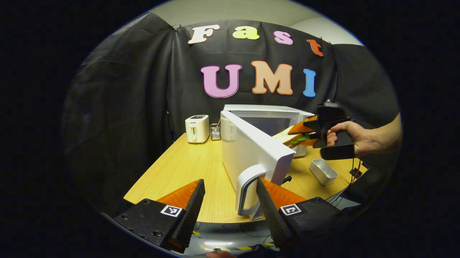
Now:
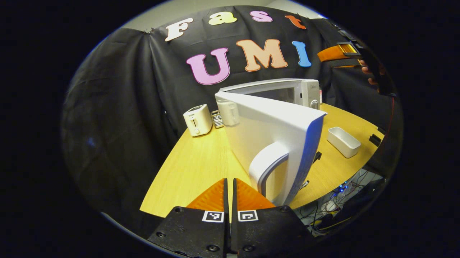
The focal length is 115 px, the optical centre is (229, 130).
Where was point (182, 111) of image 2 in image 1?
[183, 116]
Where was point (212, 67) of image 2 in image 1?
[222, 81]
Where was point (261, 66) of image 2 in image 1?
[267, 90]
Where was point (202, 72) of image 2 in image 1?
[212, 84]
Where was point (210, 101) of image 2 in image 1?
[212, 113]
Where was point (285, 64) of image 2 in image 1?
[290, 92]
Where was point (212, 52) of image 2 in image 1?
[226, 66]
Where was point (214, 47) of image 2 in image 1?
[230, 62]
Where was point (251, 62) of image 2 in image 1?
[259, 84]
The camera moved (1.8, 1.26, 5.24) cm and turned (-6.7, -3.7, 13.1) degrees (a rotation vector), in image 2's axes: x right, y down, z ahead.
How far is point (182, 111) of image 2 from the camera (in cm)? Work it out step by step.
In image 1: (183, 116)
Lens distortion: small
Corrected for the turn = (183, 116) rotated by (6.7, 3.7, -13.1) degrees = (187, 113)
Shift in x = 187 - 182 = 5 px, too small to triangulate
Estimated depth ≈ 81.1 cm
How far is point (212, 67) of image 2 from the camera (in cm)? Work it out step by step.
In image 1: (222, 81)
Lens distortion: too large to triangulate
Estimated depth ≈ 68.7 cm
